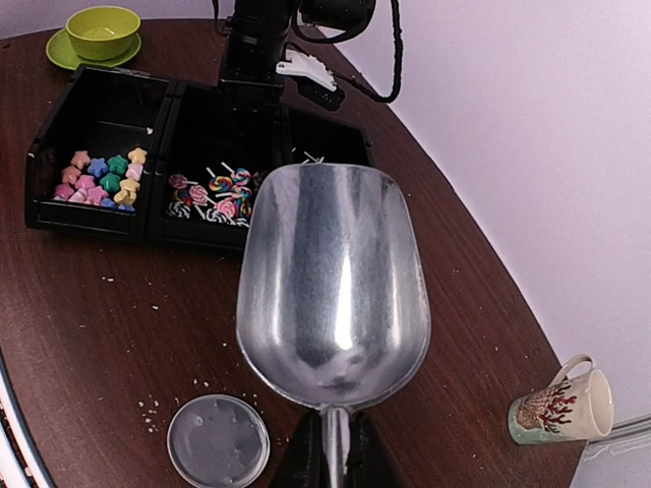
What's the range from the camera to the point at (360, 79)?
about 688 mm
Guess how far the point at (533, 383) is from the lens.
about 474 mm
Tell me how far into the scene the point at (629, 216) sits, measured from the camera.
about 413 mm
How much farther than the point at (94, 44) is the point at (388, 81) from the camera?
about 348 mm
